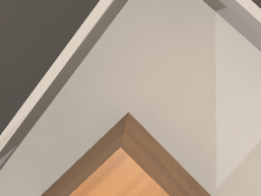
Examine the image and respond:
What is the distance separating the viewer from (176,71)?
0.535ft

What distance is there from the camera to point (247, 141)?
0.545ft

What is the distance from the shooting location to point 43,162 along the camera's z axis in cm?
17.1

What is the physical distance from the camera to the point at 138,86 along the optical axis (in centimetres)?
16.5

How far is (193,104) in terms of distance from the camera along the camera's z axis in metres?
0.17
